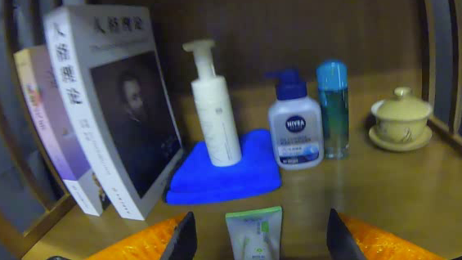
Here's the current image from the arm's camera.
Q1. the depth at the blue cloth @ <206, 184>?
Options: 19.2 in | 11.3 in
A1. 11.3 in

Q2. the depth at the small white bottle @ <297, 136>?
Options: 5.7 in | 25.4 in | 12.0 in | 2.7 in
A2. 12.0 in

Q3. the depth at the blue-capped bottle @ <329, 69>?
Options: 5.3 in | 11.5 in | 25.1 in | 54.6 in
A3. 11.5 in

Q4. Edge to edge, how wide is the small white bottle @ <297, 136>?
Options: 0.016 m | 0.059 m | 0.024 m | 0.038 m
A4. 0.059 m

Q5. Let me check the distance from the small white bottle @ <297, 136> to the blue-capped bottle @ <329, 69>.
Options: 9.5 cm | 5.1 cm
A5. 9.5 cm

